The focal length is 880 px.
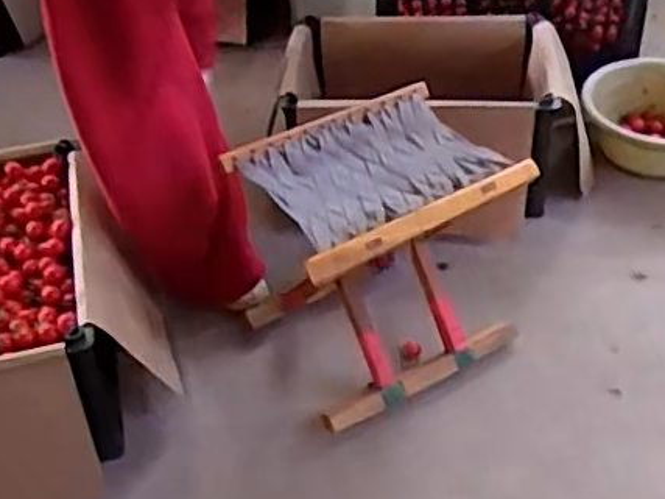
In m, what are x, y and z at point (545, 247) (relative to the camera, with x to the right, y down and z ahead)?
(0.330, -0.004, 1.367)

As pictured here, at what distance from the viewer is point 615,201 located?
4.663ft

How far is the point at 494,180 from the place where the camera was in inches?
39.43

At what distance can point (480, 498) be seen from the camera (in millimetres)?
1063

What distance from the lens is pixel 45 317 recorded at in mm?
1034

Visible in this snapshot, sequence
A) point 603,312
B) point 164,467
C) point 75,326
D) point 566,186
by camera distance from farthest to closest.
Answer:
1. point 566,186
2. point 603,312
3. point 164,467
4. point 75,326

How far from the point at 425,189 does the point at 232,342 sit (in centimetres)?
37.0

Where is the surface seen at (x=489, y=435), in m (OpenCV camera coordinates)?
(0.196, 0.231, 1.108)

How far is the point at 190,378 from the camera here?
118.2 cm

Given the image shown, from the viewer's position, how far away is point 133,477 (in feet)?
3.56

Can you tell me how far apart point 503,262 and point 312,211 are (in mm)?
468

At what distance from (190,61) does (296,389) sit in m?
0.45

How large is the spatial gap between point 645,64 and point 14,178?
105.7 centimetres

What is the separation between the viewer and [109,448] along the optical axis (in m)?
1.07

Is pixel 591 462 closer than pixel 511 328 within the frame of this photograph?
Yes

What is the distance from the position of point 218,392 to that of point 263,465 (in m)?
0.12

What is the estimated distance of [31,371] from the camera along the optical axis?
0.97m

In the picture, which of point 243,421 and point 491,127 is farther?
point 491,127

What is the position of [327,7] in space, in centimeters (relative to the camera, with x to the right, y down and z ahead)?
(-1.0, -53.0, 191.8)

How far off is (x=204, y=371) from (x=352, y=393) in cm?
20.1

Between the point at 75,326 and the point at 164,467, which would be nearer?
the point at 75,326

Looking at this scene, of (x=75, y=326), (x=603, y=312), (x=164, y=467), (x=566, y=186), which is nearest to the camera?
(x=75, y=326)

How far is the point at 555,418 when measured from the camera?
1.12 meters
